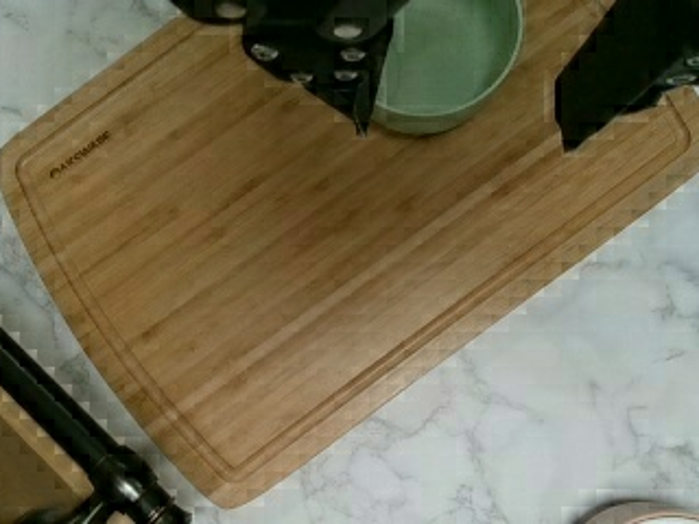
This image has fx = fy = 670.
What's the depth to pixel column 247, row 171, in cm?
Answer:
About 44.7 centimeters
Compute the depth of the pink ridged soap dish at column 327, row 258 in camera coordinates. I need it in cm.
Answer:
Not in the image
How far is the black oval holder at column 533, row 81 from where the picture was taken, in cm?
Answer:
Not found
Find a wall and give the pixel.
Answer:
No wall visible
